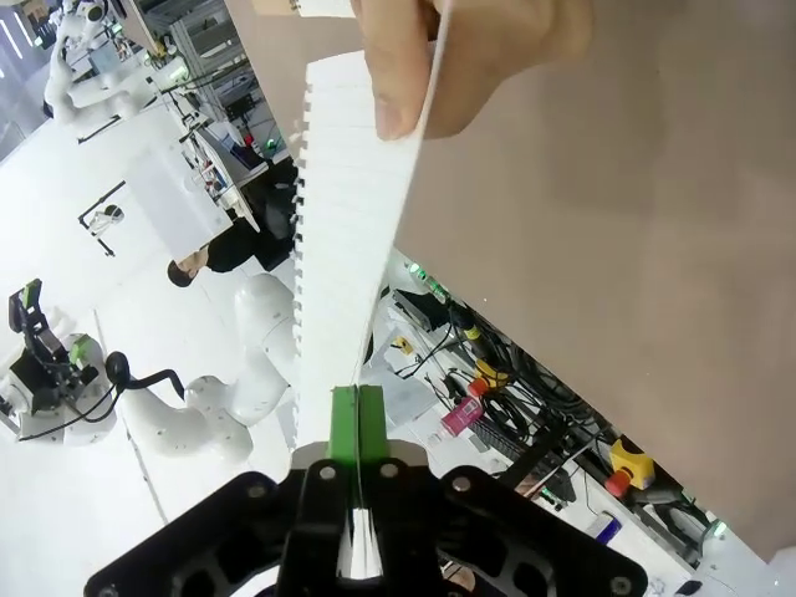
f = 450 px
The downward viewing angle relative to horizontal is 14 deg.
